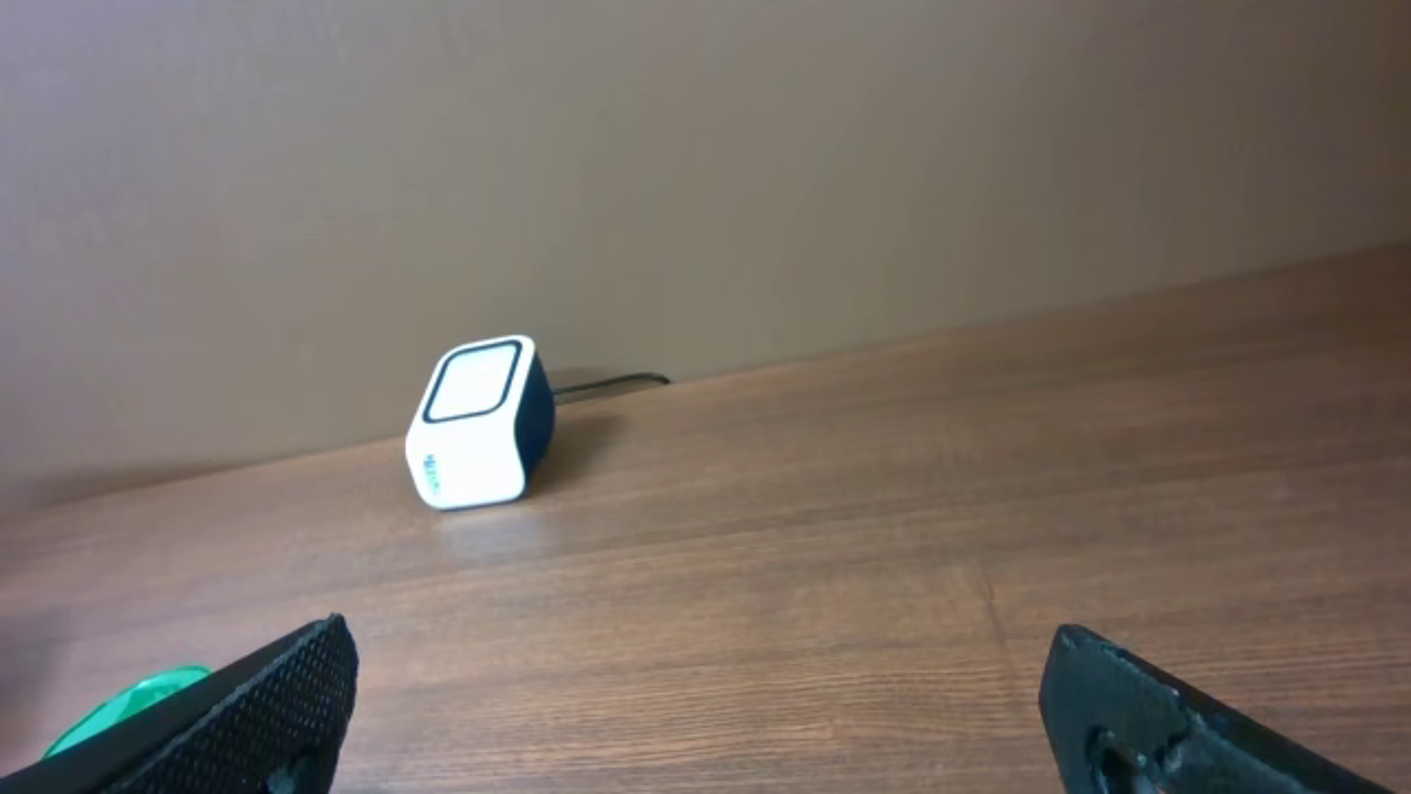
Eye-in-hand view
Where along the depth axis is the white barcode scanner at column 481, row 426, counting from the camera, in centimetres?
51.1 centimetres
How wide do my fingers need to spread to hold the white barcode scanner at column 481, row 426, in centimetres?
11.5 centimetres
